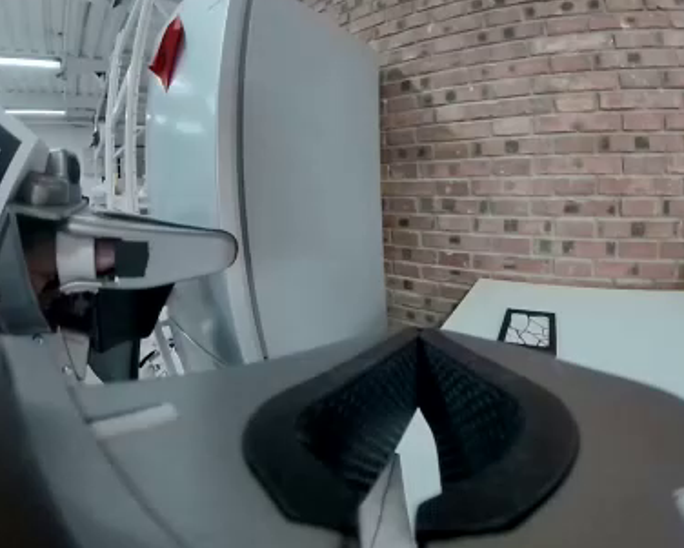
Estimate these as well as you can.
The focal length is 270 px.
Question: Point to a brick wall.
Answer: 637,64

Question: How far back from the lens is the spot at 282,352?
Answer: That's 65.3 centimetres.

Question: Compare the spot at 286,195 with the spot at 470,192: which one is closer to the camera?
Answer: The spot at 286,195 is closer.

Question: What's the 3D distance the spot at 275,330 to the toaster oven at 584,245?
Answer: This image doesn't seem to have a toaster oven in it.

